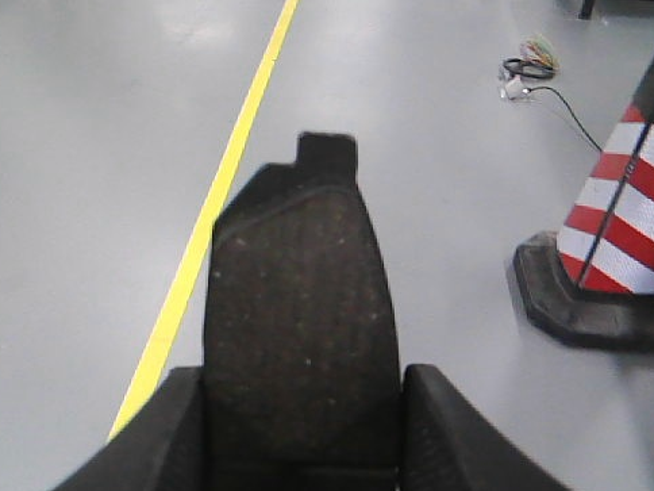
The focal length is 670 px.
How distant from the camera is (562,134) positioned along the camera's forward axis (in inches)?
90.92

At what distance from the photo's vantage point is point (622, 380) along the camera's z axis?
1.458 metres

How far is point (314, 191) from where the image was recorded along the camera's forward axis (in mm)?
152

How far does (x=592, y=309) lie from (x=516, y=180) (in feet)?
2.065

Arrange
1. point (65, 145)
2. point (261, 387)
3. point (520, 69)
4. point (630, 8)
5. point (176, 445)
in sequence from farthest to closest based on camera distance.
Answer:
point (630, 8)
point (520, 69)
point (65, 145)
point (261, 387)
point (176, 445)

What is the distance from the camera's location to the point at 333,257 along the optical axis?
5.76 inches

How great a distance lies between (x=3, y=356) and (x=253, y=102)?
1.321 metres

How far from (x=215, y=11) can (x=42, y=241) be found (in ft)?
5.844

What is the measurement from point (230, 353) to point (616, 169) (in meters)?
1.470

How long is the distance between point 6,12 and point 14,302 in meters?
2.065

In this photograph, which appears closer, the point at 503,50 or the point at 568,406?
the point at 568,406

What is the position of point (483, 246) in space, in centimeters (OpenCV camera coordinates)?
(41.8, 0.4, 180.8)

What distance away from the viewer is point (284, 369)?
120mm

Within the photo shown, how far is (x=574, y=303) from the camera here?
155.6 centimetres

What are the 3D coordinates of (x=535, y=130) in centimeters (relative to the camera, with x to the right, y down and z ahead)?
(71.5, -39.4, 232.9)

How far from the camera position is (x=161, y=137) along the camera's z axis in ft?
7.198

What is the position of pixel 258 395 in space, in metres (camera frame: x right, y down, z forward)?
(-0.012, 0.027, 0.118)

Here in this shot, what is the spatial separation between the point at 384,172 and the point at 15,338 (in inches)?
45.36

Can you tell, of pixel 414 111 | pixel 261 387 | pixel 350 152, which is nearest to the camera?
pixel 261 387

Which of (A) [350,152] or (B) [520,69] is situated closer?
(A) [350,152]

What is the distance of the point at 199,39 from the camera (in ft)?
9.358

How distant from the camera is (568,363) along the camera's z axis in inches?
58.66

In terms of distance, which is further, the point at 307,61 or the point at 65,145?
the point at 307,61
